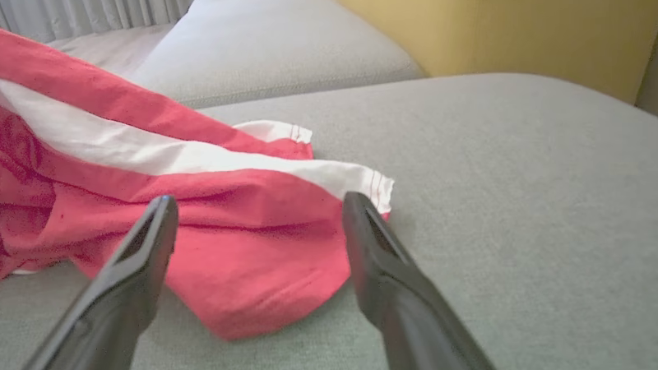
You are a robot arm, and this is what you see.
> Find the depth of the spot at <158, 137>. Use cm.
Maybe 24.4 cm.
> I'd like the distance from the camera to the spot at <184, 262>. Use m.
Somewhere near 0.206 m.
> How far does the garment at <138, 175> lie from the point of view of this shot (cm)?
About 22.8 cm.
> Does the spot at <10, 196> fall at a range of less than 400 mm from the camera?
Yes
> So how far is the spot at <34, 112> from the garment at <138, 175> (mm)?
71 mm
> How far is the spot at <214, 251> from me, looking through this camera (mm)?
Looks like 215 mm.
